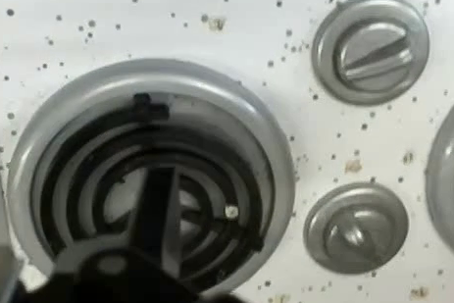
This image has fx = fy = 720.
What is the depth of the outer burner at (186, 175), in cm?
31.5
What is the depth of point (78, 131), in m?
0.30
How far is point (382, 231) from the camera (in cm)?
34.8
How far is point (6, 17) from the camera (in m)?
0.29
